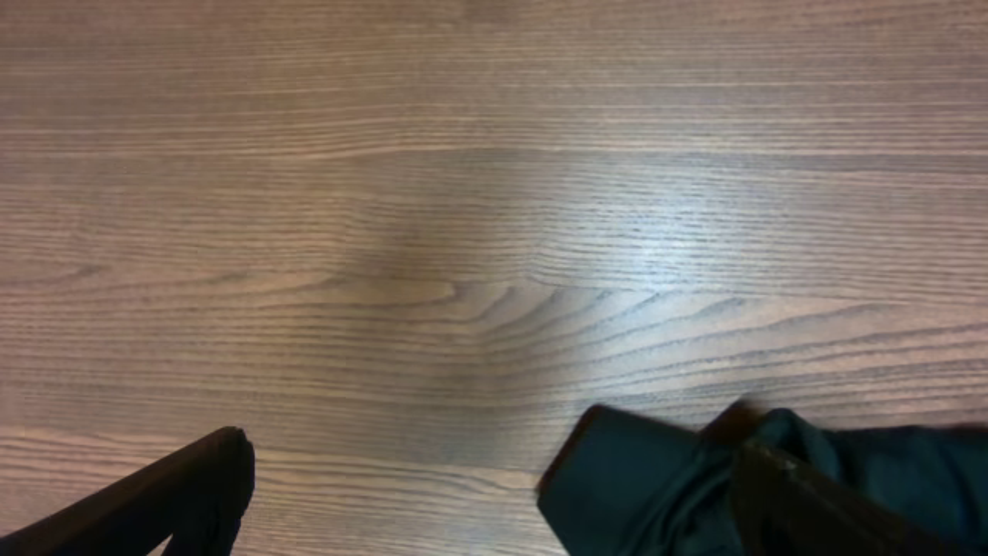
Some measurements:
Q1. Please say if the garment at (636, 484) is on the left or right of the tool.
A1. Right

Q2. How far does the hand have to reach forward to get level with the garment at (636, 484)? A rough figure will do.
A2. 0.15 m

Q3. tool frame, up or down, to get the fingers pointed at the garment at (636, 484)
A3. Down

